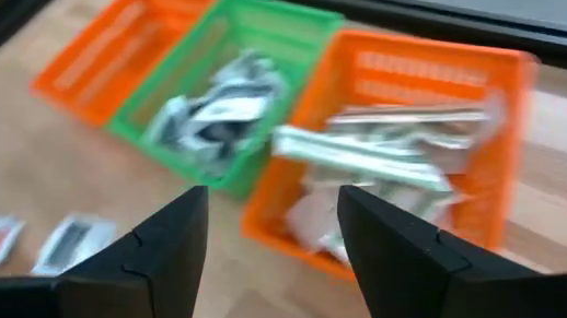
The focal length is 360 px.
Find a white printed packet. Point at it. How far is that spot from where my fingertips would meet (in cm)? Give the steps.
Where the fingertips would meet: pixel (278, 197), depth ≈ 10.9 cm
White printed packet: pixel (83, 234), depth ≈ 27.8 cm
Ahead = object depth - fingertip depth = 27.8 - 10.9 = 16.9 cm
Right of the fingertips ≈ -13.7 cm
Down from the fingertips ≈ 5.8 cm
Distance = √(ahead² + right² + down²) = √(16.9² + (-13.7)² + 5.8²) = 22.5 cm
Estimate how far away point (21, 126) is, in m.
0.374
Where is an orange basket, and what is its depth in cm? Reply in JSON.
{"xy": [378, 68], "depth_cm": 24.2}
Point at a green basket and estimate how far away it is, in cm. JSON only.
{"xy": [278, 27], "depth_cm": 28.7}
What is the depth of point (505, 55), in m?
0.195
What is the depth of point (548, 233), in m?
0.194
